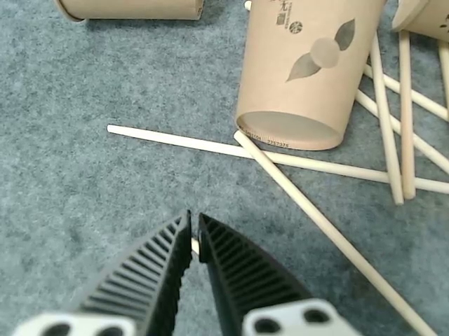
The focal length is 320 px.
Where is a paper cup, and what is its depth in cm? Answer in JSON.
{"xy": [309, 78], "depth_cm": 12.8}
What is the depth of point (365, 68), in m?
0.185
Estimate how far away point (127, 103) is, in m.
0.191
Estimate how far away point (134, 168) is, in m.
0.175
